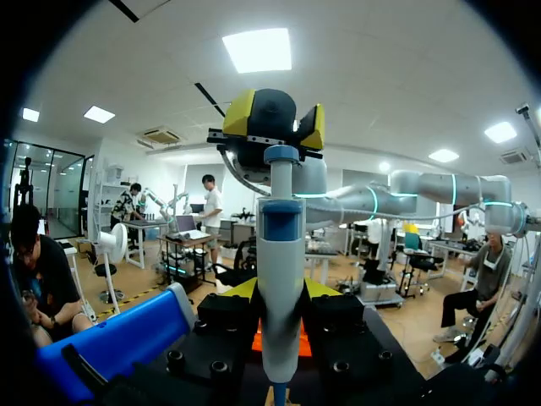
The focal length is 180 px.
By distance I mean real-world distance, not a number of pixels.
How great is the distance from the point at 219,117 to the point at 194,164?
3.49 m

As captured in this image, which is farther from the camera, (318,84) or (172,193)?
(172,193)

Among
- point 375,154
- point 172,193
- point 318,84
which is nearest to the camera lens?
point 318,84

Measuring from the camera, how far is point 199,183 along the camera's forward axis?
5.60 meters

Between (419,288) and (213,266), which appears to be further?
(419,288)

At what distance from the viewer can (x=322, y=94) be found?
188.4 centimetres

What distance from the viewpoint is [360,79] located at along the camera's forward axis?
1.44m

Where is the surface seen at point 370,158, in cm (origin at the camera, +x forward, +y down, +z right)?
(377.2, -126.9, 219.8)

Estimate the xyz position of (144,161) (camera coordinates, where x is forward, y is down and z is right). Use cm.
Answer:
(397.4, -143.6, -389.3)

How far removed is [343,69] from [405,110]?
1145 mm

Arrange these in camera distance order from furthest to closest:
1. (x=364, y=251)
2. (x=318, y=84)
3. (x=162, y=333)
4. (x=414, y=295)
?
(x=364, y=251) > (x=414, y=295) > (x=318, y=84) > (x=162, y=333)

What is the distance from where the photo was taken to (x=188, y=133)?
3190 mm

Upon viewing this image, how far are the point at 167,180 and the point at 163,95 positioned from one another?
13.235 feet

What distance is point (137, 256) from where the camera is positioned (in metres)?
2.74

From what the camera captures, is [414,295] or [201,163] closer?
[414,295]

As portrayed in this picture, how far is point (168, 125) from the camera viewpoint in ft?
8.90

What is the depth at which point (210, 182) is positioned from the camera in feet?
9.27

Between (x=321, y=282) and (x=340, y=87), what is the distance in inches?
87.88

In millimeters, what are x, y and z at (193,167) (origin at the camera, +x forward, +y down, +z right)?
(5629, -1520, -2947)

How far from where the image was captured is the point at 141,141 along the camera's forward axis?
10.002ft

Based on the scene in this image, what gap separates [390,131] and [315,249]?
8.118ft

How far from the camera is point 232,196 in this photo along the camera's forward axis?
5427 mm

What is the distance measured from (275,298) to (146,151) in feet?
18.90
